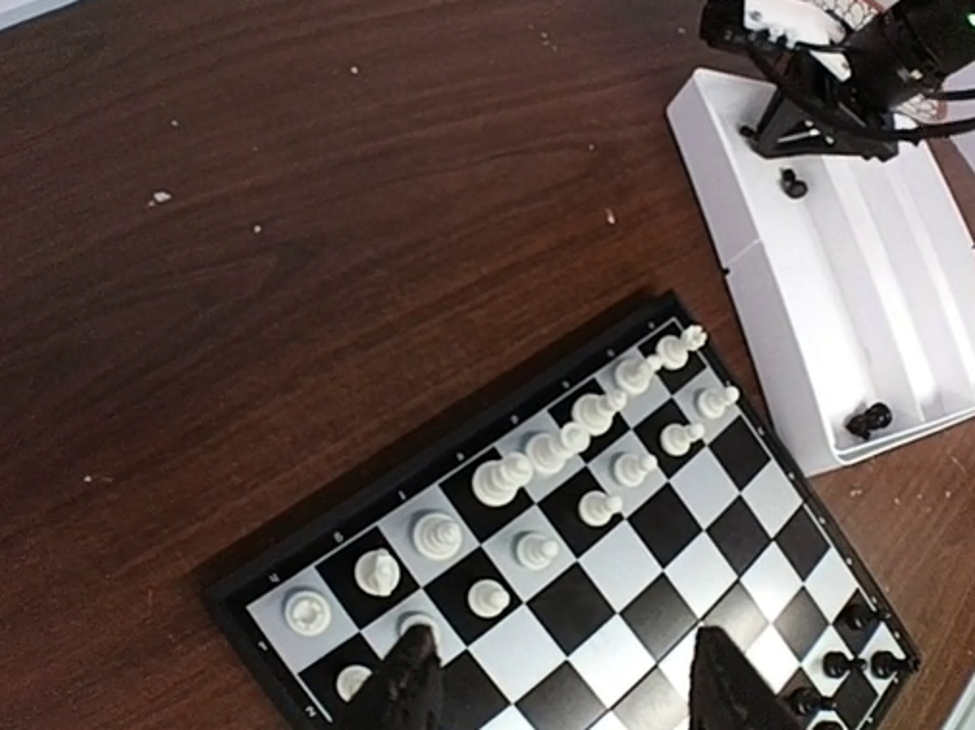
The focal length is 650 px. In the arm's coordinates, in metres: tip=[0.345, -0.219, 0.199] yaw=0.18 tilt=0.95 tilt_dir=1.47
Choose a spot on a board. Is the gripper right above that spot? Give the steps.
Board: at (725, 542)
Where the gripper would land: (404, 634)
Gap right in the image ≈ 0.154 m
Gap up in the image ≈ 0.047 m
Image right, in the arm's axes = (cos(yaw), sin(yaw)) = (cos(0.18), sin(0.18)) = (0.984, 0.179)
Image up, in the arm's axes = (-sin(yaw), cos(yaw)) = (-0.179, 0.984)
Move = gap right × image right + gap up × image up = 0.154 × (0.984, 0.179) + 0.047 × (-0.179, 0.984) = (0.143, 0.074) m
Target = tip + move = (0.345, -0.219) + (0.143, 0.074) = (0.488, -0.145) m
Distance to move = √(0.143² + 0.074²) = 0.161 m
Lined up (within 0.02 m)? 0.161 ≥ 0.02, so no
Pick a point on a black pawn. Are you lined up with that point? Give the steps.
Black pawn: at (887, 667)
Where the gripper would land: (404, 634)
Gap right in the image ≈ 0.270 m
Gap up in the image ≈ -0.031 m
Image right, in the arm's axes = (cos(yaw), sin(yaw)) = (cos(0.18), sin(0.18)) = (0.984, 0.179)
Image up, in the arm's axes = (-sin(yaw), cos(yaw)) = (-0.179, 0.984)
Move = gap right × image right + gap up × image up = 0.270 × (0.984, 0.179) + (-0.031) × (-0.179, 0.984) = (0.271, 0.018) m
Target = tip + move = (0.345, -0.219) + (0.271, 0.018) = (0.616, -0.201) m
Distance to move = √(0.271² + 0.018²) = 0.272 m
Lined up (within 0.02 m)? 0.272 ≥ 0.02, so no
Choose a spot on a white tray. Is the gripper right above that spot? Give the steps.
White tray: at (858, 282)
Where the gripper would land: (404, 634)
Gap right in the image ≈ 0.284 m
Gap up in the image ≈ 0.224 m
Image right, in the arm's axes = (cos(yaw), sin(yaw)) = (cos(0.18), sin(0.18)) = (0.984, 0.179)
Image up, in the arm's axes = (-sin(yaw), cos(yaw)) = (-0.179, 0.984)
Move = gap right × image right + gap up × image up = 0.284 × (0.984, 0.179) + 0.224 × (-0.179, 0.984) = (0.239, 0.271) m
Target = tip + move = (0.345, -0.219) + (0.239, 0.271) = (0.584, 0.052) m
Distance to move = √(0.239² + 0.271²) = 0.361 m
Lined up (within 0.02 m)? 0.361 ≥ 0.02, so no
